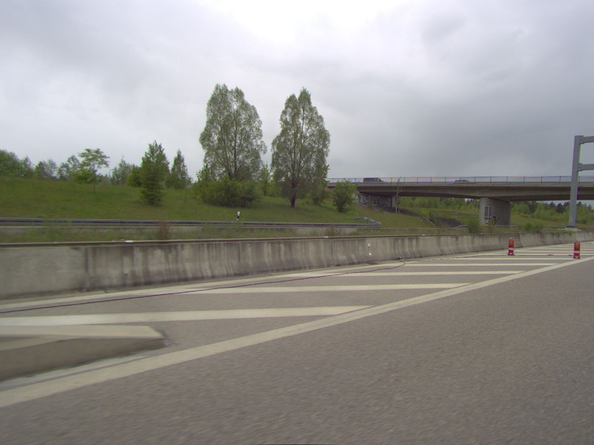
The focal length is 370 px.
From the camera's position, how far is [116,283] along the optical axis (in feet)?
23.9

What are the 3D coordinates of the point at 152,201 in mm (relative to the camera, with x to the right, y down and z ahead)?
(-12839, -1786, 32458)

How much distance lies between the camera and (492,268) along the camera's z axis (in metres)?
12.2

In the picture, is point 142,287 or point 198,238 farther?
point 198,238

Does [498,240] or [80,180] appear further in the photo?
[80,180]

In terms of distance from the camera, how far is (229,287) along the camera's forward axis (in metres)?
7.75

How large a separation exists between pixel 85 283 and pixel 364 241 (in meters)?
8.71

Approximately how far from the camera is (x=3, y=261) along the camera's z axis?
6.27 metres

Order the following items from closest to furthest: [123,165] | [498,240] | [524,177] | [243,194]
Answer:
[498,240]
[243,194]
[524,177]
[123,165]

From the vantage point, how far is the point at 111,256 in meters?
7.39

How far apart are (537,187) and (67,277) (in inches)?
2837

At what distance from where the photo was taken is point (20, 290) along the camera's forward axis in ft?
20.8

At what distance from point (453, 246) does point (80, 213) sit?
24.0 metres

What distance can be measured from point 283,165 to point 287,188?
2895 mm

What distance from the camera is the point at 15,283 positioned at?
6349 mm

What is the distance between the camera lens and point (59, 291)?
666cm

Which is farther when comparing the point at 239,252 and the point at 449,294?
the point at 239,252

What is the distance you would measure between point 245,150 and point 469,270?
3419 cm

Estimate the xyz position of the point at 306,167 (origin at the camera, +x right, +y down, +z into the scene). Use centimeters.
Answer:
(120, -671, 4596)

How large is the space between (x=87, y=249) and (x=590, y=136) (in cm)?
4241

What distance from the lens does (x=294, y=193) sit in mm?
44885

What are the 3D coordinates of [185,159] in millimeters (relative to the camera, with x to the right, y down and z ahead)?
(-20050, -10920, 66035)

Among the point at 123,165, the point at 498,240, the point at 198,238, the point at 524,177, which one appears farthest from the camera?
the point at 123,165
